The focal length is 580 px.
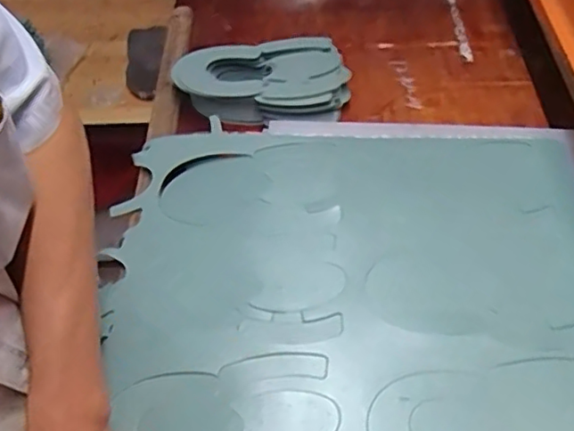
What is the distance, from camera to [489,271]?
0.560 m

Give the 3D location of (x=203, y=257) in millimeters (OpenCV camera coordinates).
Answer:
(-84, 43, 588)

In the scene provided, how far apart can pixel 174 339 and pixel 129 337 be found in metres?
0.041

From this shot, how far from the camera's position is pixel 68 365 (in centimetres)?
41.0

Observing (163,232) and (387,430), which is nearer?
(387,430)

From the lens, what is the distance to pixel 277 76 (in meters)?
0.730

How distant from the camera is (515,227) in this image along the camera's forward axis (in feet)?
1.947

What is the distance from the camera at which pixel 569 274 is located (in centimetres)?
55.4

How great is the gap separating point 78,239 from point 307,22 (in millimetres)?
575

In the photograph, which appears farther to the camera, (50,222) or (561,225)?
(561,225)

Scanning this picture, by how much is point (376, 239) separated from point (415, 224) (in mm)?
45

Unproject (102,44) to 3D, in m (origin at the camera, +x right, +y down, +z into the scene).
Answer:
(-0.380, -0.353, 1.202)

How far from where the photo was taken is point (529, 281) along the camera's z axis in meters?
0.551

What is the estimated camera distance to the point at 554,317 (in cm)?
52.7

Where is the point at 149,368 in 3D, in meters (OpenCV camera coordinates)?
(-0.121, 0.134, 0.512)

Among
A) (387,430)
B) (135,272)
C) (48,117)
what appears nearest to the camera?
(48,117)

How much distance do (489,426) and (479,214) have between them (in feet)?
0.723

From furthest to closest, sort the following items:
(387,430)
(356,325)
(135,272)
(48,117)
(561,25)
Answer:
(561,25), (135,272), (356,325), (387,430), (48,117)

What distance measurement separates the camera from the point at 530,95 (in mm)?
793

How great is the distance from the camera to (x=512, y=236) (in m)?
0.586

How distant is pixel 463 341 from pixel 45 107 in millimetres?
389

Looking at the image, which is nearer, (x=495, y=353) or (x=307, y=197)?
(x=495, y=353)

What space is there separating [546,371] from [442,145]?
0.278m
